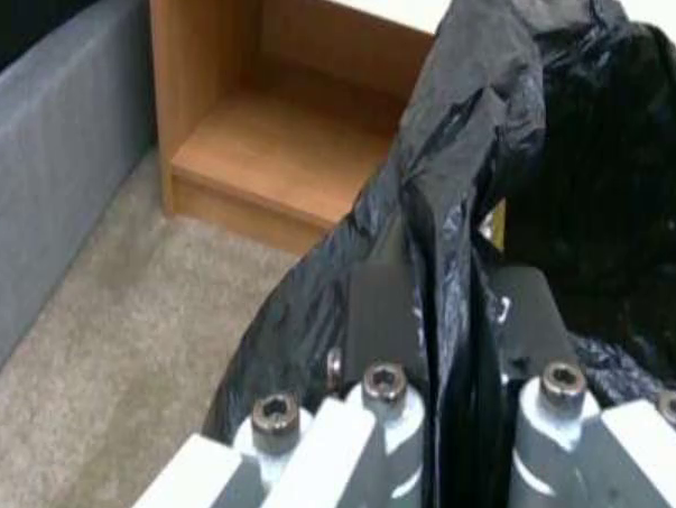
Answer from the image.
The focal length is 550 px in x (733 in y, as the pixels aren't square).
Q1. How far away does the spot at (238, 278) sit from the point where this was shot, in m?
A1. ~0.70 m

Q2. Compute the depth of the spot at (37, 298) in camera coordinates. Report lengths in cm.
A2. ~62 cm

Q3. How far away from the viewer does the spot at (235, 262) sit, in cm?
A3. ~72 cm

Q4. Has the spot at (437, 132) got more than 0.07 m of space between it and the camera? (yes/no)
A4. yes

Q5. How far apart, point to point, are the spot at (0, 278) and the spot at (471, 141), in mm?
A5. ~549 mm

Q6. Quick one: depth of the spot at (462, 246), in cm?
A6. ~11 cm

